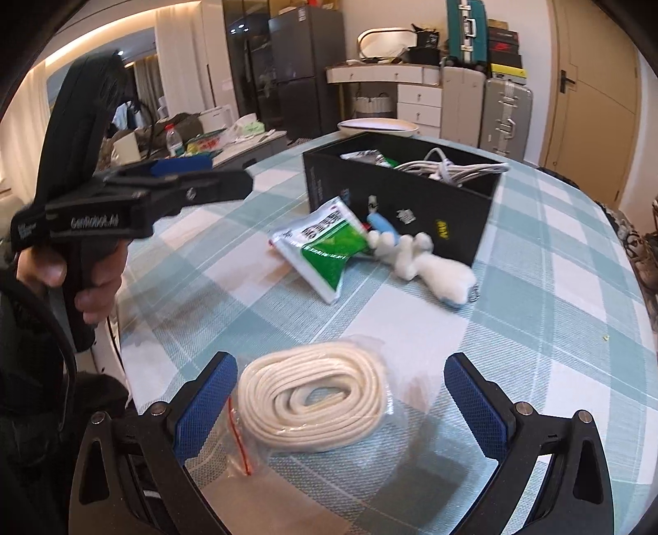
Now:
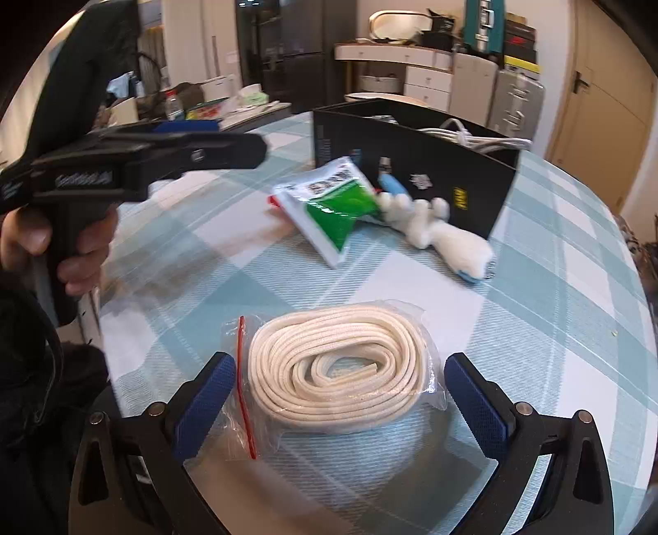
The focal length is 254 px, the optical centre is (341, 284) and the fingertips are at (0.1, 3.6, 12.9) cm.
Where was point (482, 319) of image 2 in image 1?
[466, 341]
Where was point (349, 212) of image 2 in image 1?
[341, 252]
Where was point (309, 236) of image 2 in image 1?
[306, 277]
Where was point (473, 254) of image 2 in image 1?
[455, 282]
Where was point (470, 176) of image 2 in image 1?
[449, 208]
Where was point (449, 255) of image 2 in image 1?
[434, 284]
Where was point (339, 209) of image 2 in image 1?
[331, 251]
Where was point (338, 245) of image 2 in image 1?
[333, 283]
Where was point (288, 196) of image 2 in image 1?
[285, 242]
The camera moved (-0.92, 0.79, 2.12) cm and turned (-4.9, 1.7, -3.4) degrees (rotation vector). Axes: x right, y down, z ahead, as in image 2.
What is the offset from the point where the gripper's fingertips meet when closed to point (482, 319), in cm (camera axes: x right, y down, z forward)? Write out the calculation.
Same point in image 1: (466, 341)
Lens distortion: too large to triangulate
Depth by eye: about 13.9 cm
Right of the camera: about 8.8 cm
Down from the camera: about 2.2 cm
Offset = (right, down, depth) - fingertips = (8.8, 2.2, 13.9) - (0.1, 3.6, 12.9) = (8.7, -1.4, 1.0) cm
Would closing now pinch that exact spot? no
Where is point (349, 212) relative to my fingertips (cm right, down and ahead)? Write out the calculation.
Same point in image 1: (341, 252)
Lens distortion: too large to triangulate
Depth by eye: about 15.9 cm
Right of the camera: about 0.5 cm
Down from the camera: about -4.7 cm
Offset = (right, down, depth) - fingertips = (0.5, -4.7, 15.9) - (0.1, 3.6, 12.9) = (0.4, -8.3, 3.0) cm
Would closing now pinch that exact spot? no
